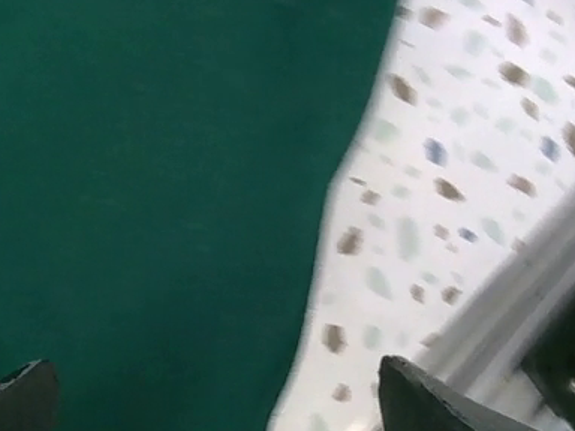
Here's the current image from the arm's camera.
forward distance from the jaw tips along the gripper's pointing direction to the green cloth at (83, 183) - 10.2 centimetres
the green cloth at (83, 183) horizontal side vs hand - left
